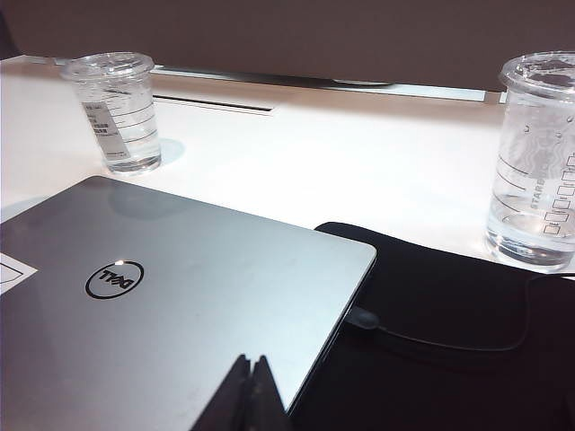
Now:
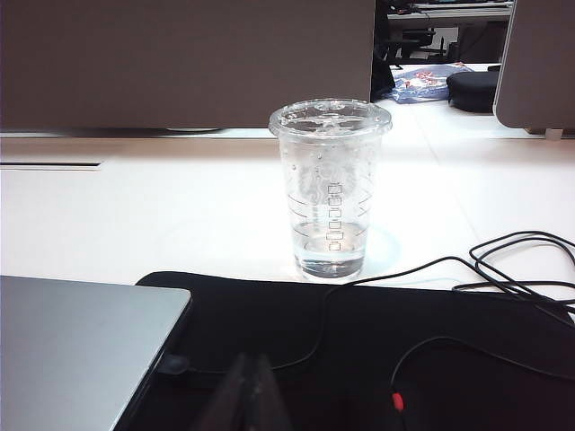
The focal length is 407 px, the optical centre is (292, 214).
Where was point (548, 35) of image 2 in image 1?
out of view
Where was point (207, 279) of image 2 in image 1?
[388, 240]
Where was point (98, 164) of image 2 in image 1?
[270, 110]
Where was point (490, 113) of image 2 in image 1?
out of view
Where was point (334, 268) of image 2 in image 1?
[541, 253]
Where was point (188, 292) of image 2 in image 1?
[374, 249]
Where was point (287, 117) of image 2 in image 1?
[528, 67]
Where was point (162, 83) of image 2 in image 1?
[338, 31]
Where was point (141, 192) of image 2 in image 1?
[310, 141]
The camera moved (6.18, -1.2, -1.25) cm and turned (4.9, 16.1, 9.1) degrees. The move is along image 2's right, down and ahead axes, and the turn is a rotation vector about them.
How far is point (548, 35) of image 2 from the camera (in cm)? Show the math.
Match in image 1: out of view, so can't triangulate
Depth ≈ 59.8 cm
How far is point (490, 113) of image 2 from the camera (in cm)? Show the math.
Match in image 1: out of view, so can't triangulate
Depth ≈ 82.2 cm
